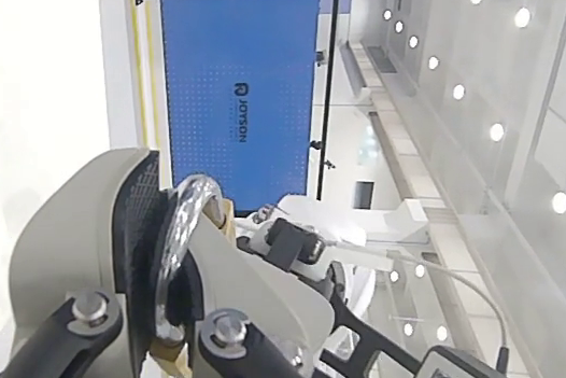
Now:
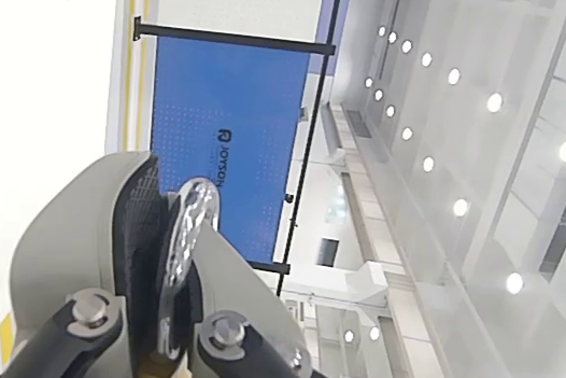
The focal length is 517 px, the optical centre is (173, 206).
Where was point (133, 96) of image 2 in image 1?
[144, 62]
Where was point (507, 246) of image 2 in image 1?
[549, 165]
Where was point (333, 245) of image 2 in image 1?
[367, 186]
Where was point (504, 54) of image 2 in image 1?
out of view
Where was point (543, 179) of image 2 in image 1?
out of view
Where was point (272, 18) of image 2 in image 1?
out of view
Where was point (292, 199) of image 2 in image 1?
[318, 146]
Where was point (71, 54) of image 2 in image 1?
[53, 19]
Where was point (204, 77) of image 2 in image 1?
[213, 31]
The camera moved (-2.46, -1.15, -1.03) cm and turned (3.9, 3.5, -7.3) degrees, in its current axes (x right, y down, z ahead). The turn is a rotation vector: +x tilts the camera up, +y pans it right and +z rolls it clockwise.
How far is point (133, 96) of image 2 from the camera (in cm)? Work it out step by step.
In image 1: (144, 62)
Lens distortion: small
With the camera's turn undone = (144, 62) rotated by (-3.9, -3.5, 7.3) degrees = (129, 94)
Parallax in x = 129 − 133 = -4 px, too small to triangulate
Depth ≈ 335.8 cm
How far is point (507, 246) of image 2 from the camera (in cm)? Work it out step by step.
In image 1: (549, 165)
Lens distortion: too large to triangulate
Depth ≈ 1010.5 cm
